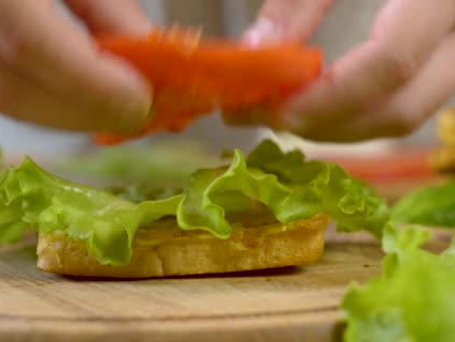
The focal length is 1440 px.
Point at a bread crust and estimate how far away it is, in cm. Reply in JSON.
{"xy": [193, 250], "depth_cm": 49.1}
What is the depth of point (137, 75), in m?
0.457
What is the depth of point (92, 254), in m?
0.477
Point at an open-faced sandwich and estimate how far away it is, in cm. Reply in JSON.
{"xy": [183, 217], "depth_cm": 48.3}
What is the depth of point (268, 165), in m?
0.532
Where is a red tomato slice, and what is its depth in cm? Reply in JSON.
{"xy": [210, 76], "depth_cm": 46.9}
